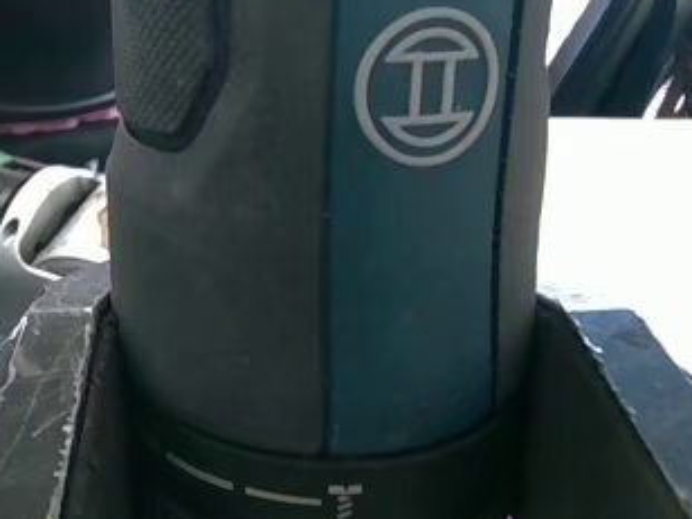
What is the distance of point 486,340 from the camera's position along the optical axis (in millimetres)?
74

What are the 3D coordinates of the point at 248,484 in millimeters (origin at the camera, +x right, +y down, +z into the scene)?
(-8, 19, 75)

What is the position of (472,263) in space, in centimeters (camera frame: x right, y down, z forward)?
(1.0, 0.0, 7.0)

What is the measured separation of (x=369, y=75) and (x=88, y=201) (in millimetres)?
227

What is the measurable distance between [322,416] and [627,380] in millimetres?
24

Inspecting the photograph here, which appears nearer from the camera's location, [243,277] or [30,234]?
[243,277]

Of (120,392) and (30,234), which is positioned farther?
(30,234)

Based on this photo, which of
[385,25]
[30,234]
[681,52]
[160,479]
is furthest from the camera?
[681,52]

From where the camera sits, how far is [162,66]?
6.4cm

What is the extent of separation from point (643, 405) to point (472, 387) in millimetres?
13

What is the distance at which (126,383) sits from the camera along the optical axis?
8.0 centimetres

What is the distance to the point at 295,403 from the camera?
0.07 metres

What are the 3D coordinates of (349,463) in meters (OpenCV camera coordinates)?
(0.000, 0.017, 0.074)

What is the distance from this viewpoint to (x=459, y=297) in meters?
0.07

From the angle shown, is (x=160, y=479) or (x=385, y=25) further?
(x=160, y=479)

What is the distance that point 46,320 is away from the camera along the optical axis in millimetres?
77

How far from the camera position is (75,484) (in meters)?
0.06

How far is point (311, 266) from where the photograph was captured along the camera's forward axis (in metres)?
0.07

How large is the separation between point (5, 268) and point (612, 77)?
83.8cm

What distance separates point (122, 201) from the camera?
2.85 inches

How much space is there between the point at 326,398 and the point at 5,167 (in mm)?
231

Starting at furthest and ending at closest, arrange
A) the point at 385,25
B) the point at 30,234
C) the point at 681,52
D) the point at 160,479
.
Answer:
the point at 681,52 > the point at 30,234 > the point at 160,479 > the point at 385,25
